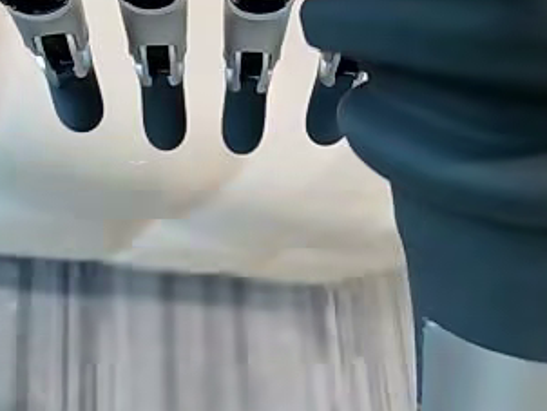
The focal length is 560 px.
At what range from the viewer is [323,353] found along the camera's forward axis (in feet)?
3.449

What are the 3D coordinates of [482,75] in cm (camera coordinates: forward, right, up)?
(5.6, 1.9, 1.2)

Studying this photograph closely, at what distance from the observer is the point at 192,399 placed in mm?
803

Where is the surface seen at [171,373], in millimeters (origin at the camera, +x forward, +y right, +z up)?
(788, -148, -245)

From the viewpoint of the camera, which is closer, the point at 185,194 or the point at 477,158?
the point at 477,158

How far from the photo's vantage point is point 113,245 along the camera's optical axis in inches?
28.37

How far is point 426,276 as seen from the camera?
72 millimetres

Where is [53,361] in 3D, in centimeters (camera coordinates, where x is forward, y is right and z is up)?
(66.3, -27.4, -19.4)

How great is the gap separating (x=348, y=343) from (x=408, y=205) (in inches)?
42.88

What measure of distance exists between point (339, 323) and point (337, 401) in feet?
0.489

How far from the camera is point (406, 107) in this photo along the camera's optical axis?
65 mm

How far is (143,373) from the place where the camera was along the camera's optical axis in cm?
75.5

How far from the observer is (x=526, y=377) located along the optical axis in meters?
0.069

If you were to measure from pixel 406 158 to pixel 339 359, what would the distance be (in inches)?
42.02

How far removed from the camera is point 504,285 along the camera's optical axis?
0.214ft

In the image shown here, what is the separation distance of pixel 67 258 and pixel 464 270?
722 mm

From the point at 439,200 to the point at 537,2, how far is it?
2.1cm

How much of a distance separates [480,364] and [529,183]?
2.5 centimetres

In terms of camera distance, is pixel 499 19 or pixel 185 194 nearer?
pixel 499 19

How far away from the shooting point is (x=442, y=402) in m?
0.079
